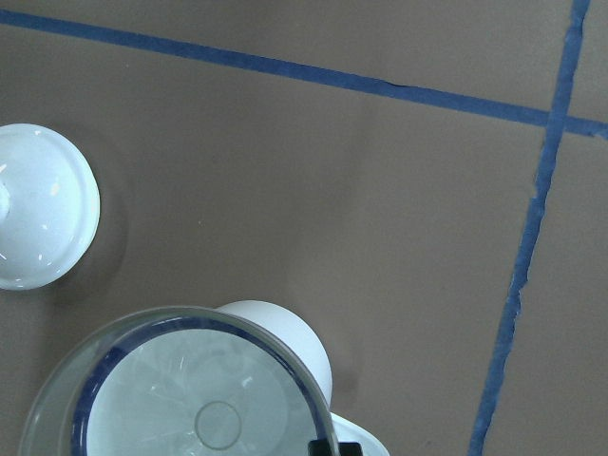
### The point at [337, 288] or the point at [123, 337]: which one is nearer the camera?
The point at [123, 337]

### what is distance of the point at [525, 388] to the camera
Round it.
Roughly 26cm

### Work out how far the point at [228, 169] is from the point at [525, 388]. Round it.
Roughly 22cm

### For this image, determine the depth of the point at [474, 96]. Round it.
Roughly 26cm

